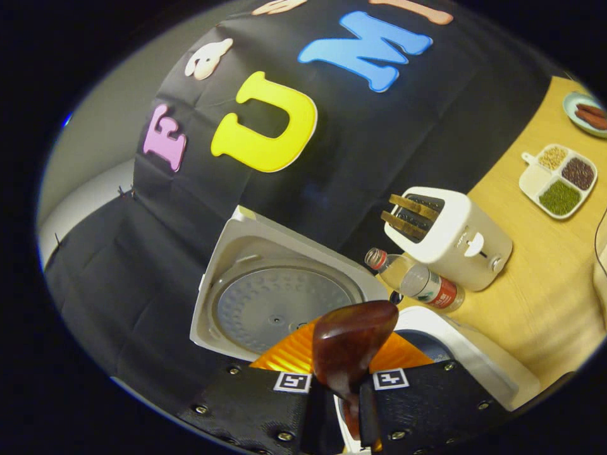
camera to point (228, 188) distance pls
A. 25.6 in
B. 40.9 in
A
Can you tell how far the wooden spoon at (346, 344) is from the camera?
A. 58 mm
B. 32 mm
A
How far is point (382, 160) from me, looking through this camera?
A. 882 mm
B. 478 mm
B
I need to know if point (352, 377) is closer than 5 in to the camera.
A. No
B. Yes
B
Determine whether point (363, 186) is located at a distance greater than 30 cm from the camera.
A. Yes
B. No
A
